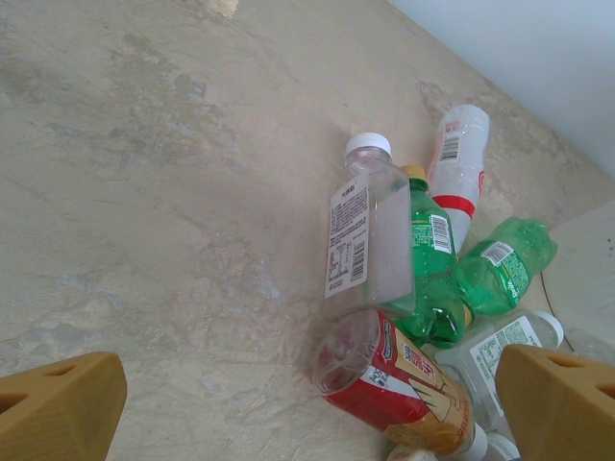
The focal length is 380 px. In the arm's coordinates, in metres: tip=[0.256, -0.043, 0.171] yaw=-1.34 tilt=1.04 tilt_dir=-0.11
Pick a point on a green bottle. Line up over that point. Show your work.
Green bottle: pixel (494, 274)
Going straight down, the gripper lands at: (169, 399)
Offset right in the picture ≈ 0.253 m
Offset up in the picture ≈ 0.109 m
Picture right, in the arm's axes = (cos(yaw), sin(yaw)) = (cos(-1.34), sin(-1.34)) = (0.229, -0.973)
Picture up, in the arm's axes = (-sin(yaw), cos(yaw)) = (0.973, 0.229)
Move = offset right · picture right + offset up · picture up = 0.253 · (0.229, -0.973) + 0.109 · (0.973, 0.229) = (0.164, -0.221) m
Goal = tip + move = (0.256, -0.043) + (0.164, -0.221) = (0.420, -0.264) m
Length of the move = √(0.164² + (-0.221)²) = 0.275 m
Already lined up (within 0.02 m)? 0.275 ≥ 0.02, so no
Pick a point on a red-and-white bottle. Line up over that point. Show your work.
Red-and-white bottle: pixel (455, 175)
Going straight down, the gripper lands at: (169, 399)
Offset right in the picture ≈ 0.231 m
Offset up in the picture ≈ 0.211 m
Picture right, in the arm's axes = (cos(yaw), sin(yaw)) = (cos(-1.34), sin(-1.34)) = (0.229, -0.973)
Picture up, in the arm's axes = (-sin(yaw), cos(yaw)) = (0.973, 0.229)
Move = offset right · picture right + offset up · picture up = 0.231 · (0.229, -0.973) + 0.211 · (0.973, 0.229) = (0.258, -0.176) m
Goal = tip + move = (0.256, -0.043) + (0.258, -0.176) = (0.514, -0.219) m
Length of the move = √(0.258² + (-0.176)²) = 0.312 m
Already lined up (within 0.02 m)? 0.312 ≥ 0.02, so no
